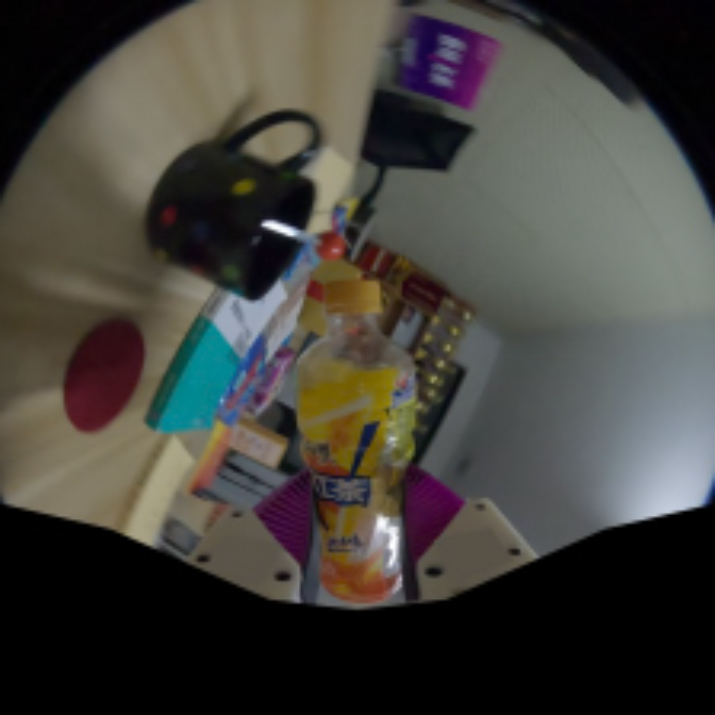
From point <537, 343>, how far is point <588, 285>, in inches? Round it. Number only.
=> 53
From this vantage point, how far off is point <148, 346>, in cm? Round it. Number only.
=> 18
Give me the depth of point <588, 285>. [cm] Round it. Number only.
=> 163
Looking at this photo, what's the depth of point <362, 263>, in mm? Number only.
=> 3199
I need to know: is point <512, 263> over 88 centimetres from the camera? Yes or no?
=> yes
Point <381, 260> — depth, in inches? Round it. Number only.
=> 127
